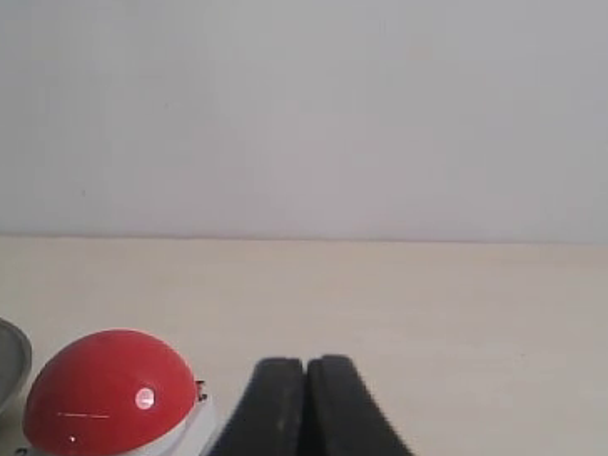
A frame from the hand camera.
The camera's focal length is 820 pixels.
**Tell me the distance from the viewpoint to the red button seen at (109, 398).
A: 1.329 meters
B: 2.351 meters
C: 0.751 meters
D: 0.424 meters**
D

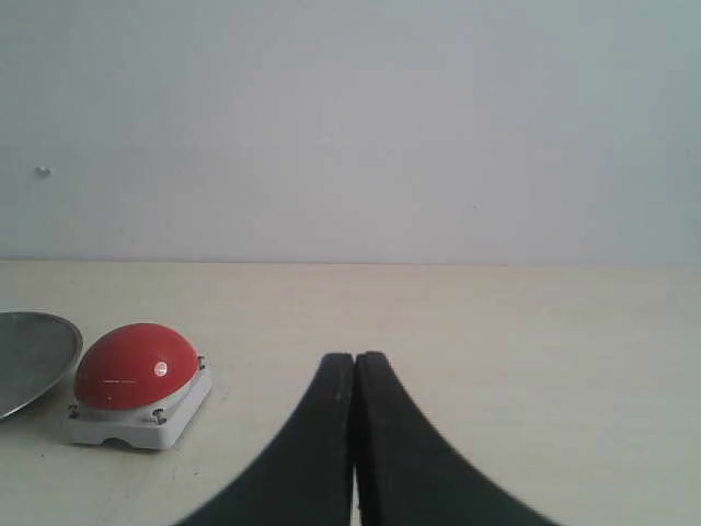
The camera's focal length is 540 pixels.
**Tell me the distance from the viewpoint to the surface at (346, 283).
A: 0.369 meters
B: 1.202 meters
C: 0.666 meters**
C

